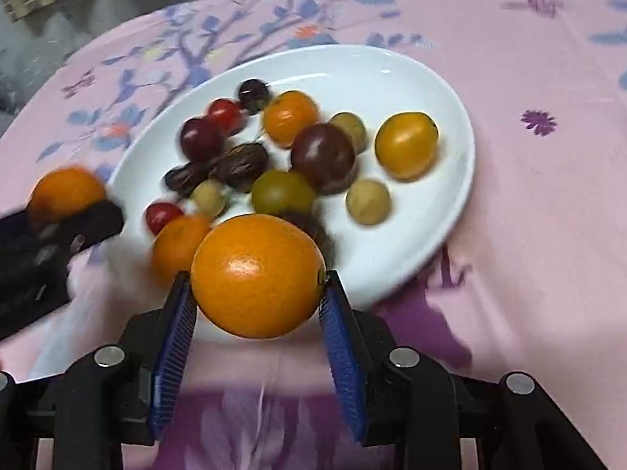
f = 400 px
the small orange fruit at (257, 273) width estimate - 37 mm.
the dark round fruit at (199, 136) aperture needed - 34 mm.
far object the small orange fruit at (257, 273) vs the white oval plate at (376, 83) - The white oval plate.
